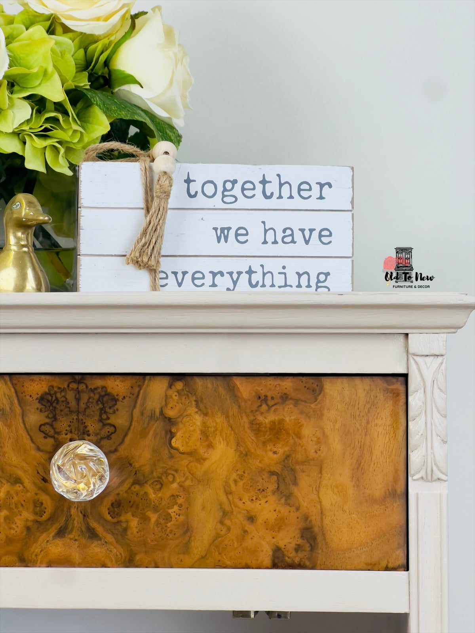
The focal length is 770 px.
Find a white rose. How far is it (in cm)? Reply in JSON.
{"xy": [155, 68], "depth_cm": 55.0}
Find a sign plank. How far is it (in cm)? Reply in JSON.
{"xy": [221, 233], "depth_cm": 47.5}
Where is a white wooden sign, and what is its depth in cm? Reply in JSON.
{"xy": [223, 228], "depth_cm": 47.5}
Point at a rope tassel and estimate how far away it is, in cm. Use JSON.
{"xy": [151, 201], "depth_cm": 47.3}
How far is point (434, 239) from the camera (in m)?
0.701
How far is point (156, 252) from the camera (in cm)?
46.6
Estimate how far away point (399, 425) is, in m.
0.440
